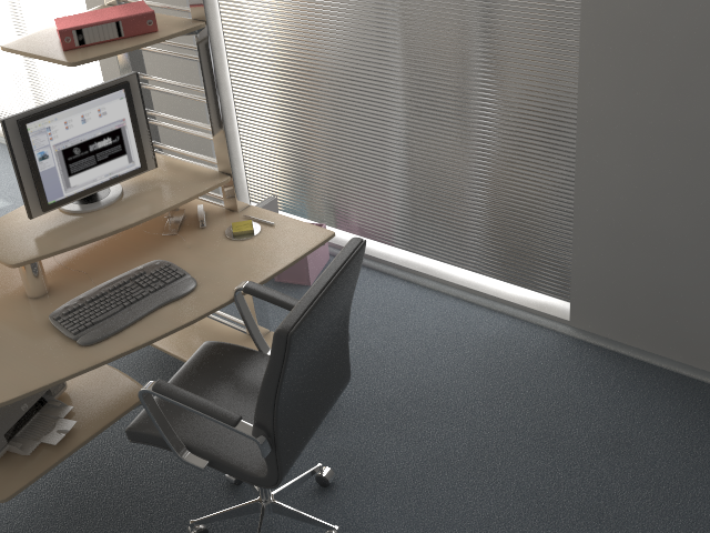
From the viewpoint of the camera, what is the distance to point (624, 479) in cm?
340

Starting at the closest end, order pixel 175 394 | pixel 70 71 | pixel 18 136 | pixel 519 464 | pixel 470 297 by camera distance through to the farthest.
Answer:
pixel 175 394
pixel 18 136
pixel 519 464
pixel 470 297
pixel 70 71

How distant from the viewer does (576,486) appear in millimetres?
3384

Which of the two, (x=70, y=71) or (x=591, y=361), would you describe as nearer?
(x=591, y=361)

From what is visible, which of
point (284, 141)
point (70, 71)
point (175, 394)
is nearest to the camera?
point (175, 394)

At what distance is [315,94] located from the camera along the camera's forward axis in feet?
14.7

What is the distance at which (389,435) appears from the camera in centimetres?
366

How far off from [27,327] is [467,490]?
1582 mm

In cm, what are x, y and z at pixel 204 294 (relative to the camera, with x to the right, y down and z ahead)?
(-50, 9, 323)

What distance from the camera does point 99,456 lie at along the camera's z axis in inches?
145

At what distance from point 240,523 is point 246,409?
1.74 feet

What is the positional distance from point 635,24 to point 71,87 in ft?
11.5

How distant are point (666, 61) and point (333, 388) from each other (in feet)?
5.03

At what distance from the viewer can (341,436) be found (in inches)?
145

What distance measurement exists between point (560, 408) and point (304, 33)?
1939mm

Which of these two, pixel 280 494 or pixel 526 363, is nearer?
pixel 280 494

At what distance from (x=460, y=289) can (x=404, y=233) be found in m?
0.38

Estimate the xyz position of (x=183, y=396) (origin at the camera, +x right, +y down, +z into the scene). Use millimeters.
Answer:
(-480, 365, 2729)

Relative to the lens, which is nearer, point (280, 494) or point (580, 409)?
point (280, 494)

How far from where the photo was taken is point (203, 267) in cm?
338

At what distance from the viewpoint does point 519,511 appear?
10.9 feet

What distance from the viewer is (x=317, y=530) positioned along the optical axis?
330 centimetres

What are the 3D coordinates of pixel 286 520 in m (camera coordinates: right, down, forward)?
(-0.23, 0.86, 3.35)
